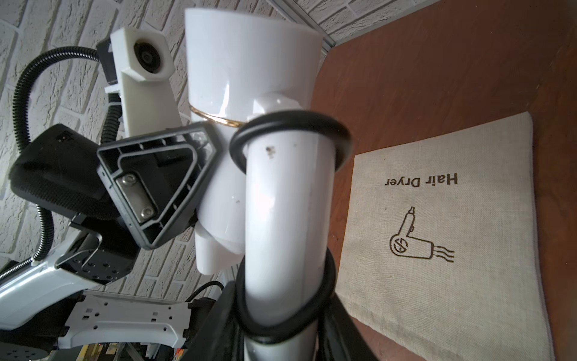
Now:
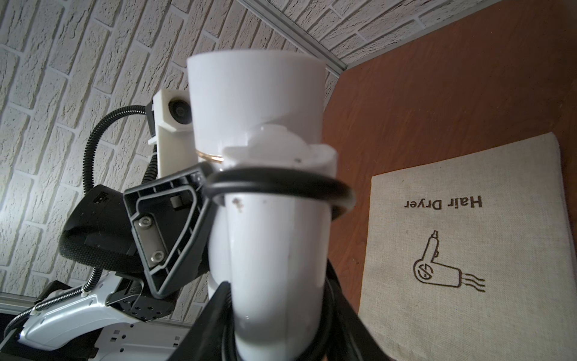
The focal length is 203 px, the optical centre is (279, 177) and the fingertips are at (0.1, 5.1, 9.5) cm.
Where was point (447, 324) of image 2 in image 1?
[417, 292]
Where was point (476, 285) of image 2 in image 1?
[446, 257]
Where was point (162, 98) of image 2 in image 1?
[125, 38]
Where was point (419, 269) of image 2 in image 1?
[395, 243]
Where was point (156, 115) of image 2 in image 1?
[117, 59]
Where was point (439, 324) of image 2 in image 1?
[410, 292]
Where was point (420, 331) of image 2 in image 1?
[392, 299]
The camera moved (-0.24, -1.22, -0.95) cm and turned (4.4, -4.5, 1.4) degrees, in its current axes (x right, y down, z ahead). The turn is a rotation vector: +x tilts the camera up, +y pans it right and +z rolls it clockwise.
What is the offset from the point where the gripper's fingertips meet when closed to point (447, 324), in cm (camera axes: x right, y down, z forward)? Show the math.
Same point in image 1: (417, 292)
Lens distortion: small
Corrected for the turn = (417, 292) rotated by (-4.4, 4.5, -1.4) degrees = (453, 318)
Parallax in x = 453 - 447 = 6 px, too small to triangulate
Depth by eye ≈ 22.2 cm
Right of the camera ≈ 18.4 cm
Down from the camera ≈ 15.1 cm
Offset = (right, down, depth) - fingertips = (18.4, 15.1, 22.2) - (0.1, 5.1, 9.5) = (18.3, 10.0, 12.7) cm
Between the fingers? no
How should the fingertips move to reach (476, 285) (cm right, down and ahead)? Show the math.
Same point in image 1: (446, 257)
Lens distortion: small
Corrected for the turn = (446, 257) rotated by (-4.4, 4.5, -1.4) degrees = (484, 278)
Parallax in x = 484 - 476 = 8 px, too small to triangulate
Depth by eye ≈ 21.1 cm
Right of the camera ≈ 20.6 cm
Down from the camera ≈ 10.5 cm
Offset = (right, down, depth) - fingertips = (20.6, 10.5, 21.1) - (0.1, 5.1, 9.5) = (20.5, 5.4, 11.6) cm
Between the fingers? no
